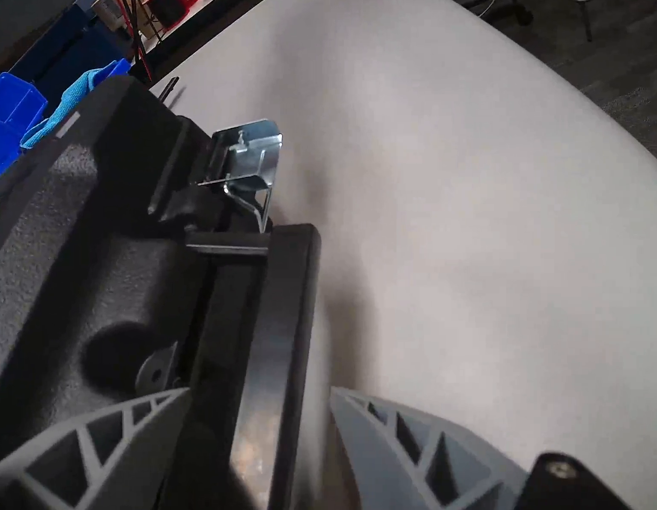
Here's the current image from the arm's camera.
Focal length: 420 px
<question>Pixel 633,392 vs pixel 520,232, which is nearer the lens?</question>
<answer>pixel 633,392</answer>
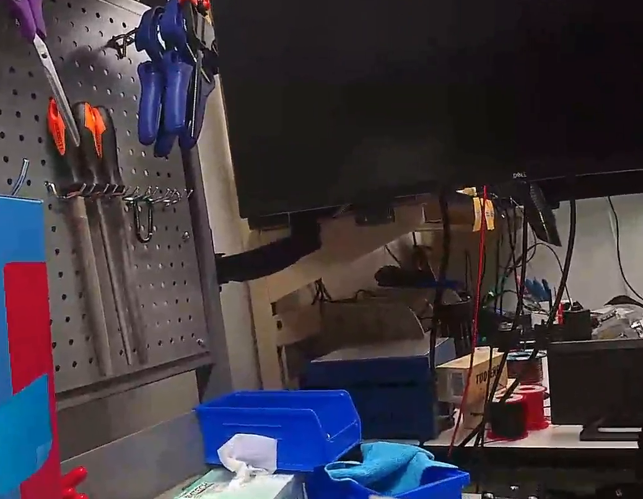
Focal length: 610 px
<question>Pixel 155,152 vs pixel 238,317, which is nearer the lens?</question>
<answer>pixel 155,152</answer>
